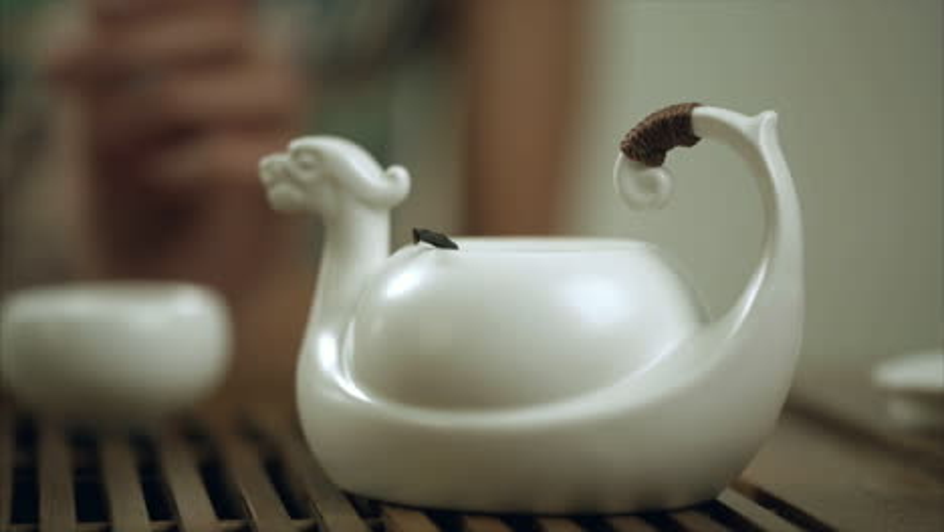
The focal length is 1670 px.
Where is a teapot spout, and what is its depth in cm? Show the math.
Location: (341, 218)
Opposite edges: (331, 138), (335, 357)
Apparent size = √((335 - 331)² + (357 - 138)²) = 219 px
Physical size ≈ 7.2 cm
Depth = focal length × physical size / apparent size = 1670 × 7.2 / 219 = 54.9 cm
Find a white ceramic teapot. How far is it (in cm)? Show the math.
Location: (539, 343)
Opposite edges: (305, 343), (797, 343)
Apparent size = 797 - 305 = 492 px
Physical size ≈ 14.3 cm
Depth = focal length × physical size / apparent size = 1670 × 14.3 / 492 = 48.5 cm
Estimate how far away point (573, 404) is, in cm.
47.5
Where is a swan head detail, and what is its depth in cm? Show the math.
Location: (329, 178)
Opposite edges: (261, 174), (408, 184)
Apparent size = √((408 - 261)² + (184 - 174)²) = 147 px
Physical size ≈ 4.8 cm
Depth = focal length × physical size / apparent size = 1670 × 4.8 / 147 = 54.5 cm
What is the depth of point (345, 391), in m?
0.506
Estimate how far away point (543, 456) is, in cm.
47.6
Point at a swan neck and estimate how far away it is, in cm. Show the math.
Location: (347, 267)
Opposite edges: (319, 333), (370, 210)
Apparent size = √((370 - 319)² + (333 - 210)²) = 133 px
Physical size ≈ 4.3 cm
Depth = focal length × physical size / apparent size = 1670 × 4.3 / 133 = 54.0 cm
